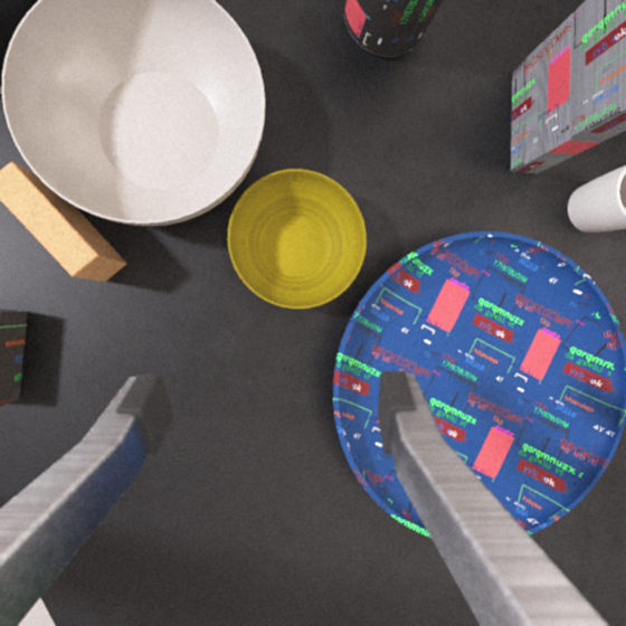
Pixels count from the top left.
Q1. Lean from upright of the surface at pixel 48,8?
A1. 4 degrees

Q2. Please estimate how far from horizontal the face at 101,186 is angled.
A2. 37 degrees

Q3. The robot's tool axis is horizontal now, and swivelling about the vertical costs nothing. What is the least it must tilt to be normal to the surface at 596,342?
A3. 59 degrees

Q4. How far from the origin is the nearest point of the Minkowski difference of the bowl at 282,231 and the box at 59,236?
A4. 8.5 centimetres

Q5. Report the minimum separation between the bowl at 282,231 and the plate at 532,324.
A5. 1.9 centimetres

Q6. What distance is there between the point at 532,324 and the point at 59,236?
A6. 38.6 centimetres

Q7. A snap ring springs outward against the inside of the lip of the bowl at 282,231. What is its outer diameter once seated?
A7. 10.2 centimetres

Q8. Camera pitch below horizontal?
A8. 83 degrees

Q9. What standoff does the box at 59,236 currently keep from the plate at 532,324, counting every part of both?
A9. 18.3 centimetres

